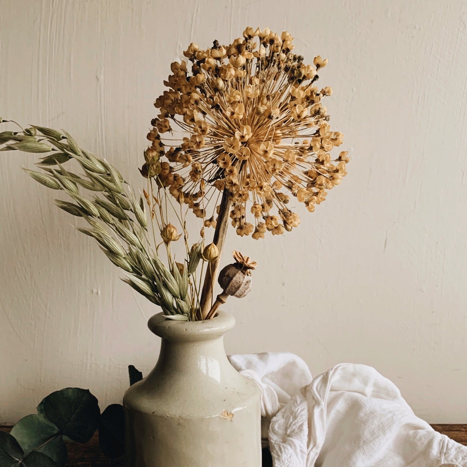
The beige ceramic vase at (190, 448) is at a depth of 45 cm.
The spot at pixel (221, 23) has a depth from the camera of 61 cm.
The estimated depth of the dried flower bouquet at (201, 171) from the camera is 50 cm.
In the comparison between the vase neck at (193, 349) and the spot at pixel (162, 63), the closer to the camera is the vase neck at (193, 349).
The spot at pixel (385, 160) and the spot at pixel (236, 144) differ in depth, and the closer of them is the spot at pixel (236, 144).
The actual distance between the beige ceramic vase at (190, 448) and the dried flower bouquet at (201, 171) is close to 16 cm.
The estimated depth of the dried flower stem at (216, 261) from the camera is 48 cm.
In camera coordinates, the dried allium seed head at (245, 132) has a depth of 47 cm.
